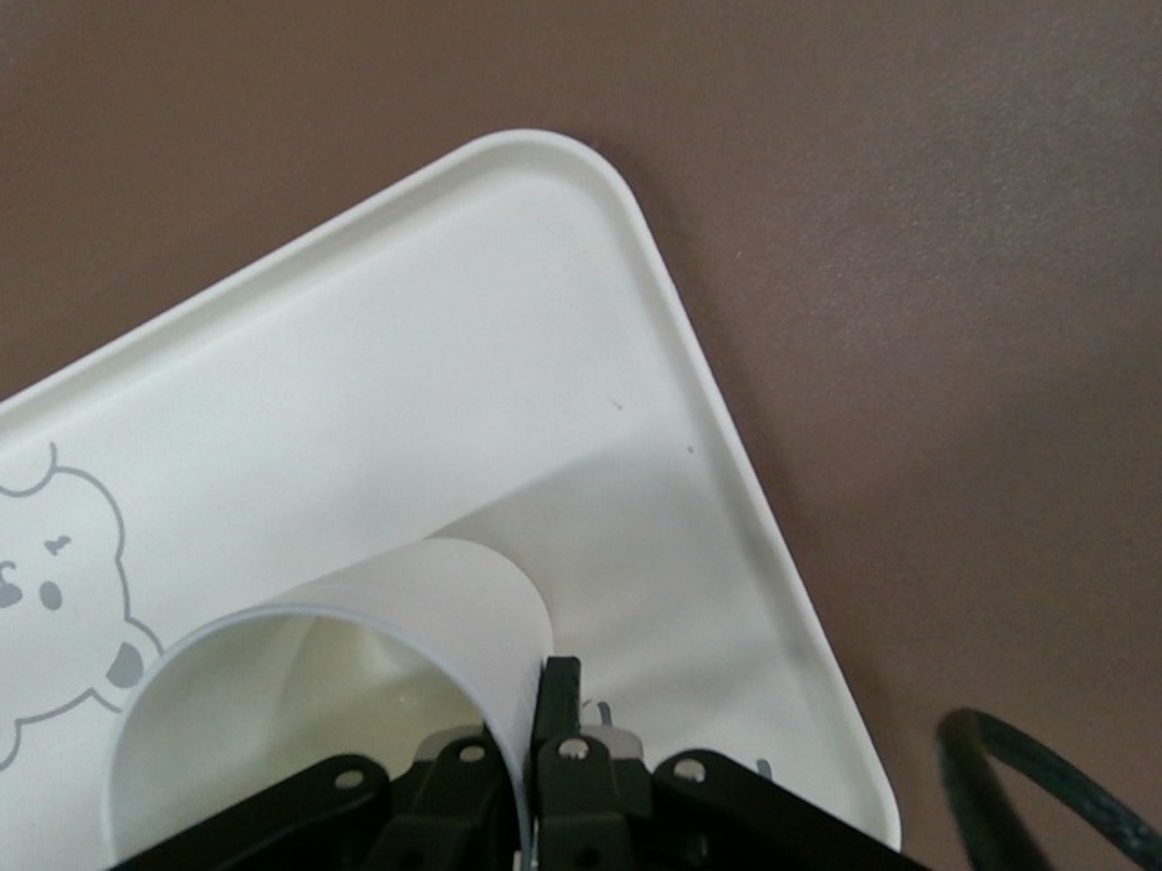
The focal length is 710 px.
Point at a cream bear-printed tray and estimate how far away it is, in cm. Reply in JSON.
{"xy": [465, 362], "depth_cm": 19.4}
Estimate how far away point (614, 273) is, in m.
0.184
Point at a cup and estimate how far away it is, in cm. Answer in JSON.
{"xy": [425, 639], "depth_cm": 11.7}
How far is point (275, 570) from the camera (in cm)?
20.9
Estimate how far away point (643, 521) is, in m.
0.187
